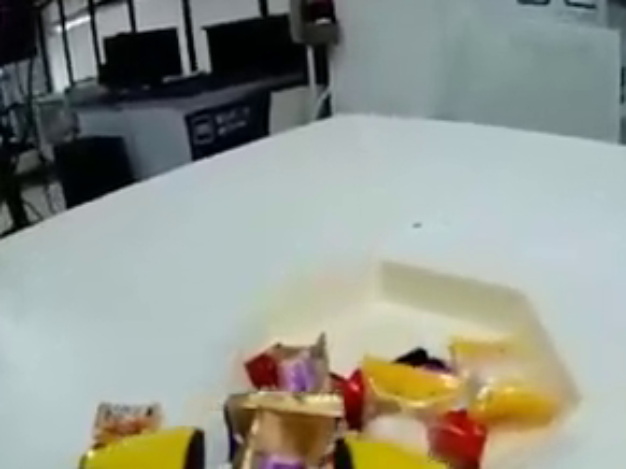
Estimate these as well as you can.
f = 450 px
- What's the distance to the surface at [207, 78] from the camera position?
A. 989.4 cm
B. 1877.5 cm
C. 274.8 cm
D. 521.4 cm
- C
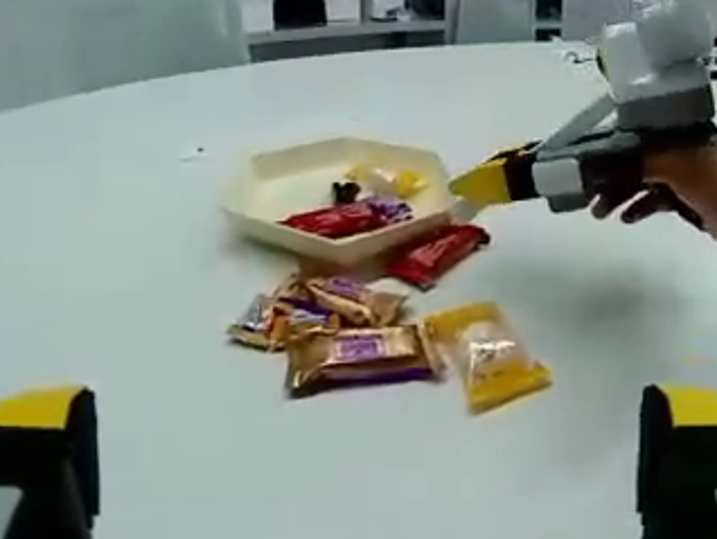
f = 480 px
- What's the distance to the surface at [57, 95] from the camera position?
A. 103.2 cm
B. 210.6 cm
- B
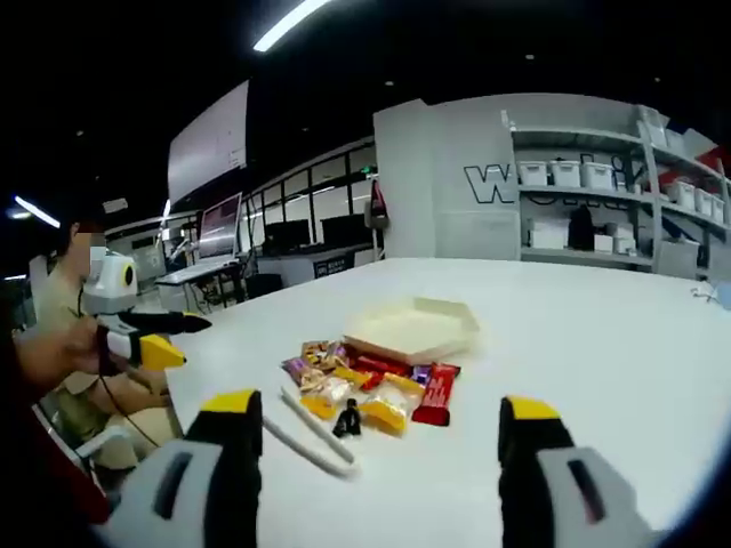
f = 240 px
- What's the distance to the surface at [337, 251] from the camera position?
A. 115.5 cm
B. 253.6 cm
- B
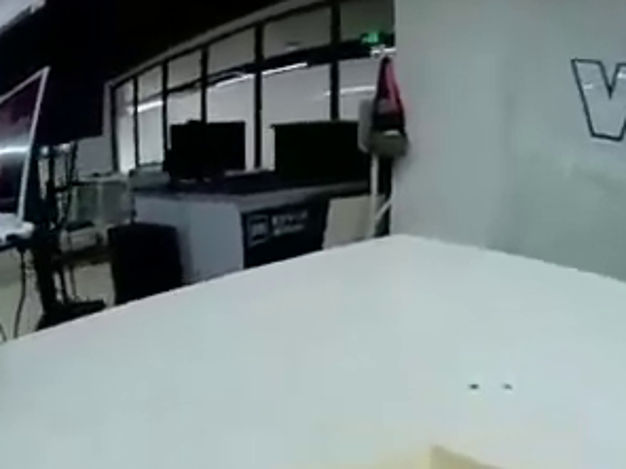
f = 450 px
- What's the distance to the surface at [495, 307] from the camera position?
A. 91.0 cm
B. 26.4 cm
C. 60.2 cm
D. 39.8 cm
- C
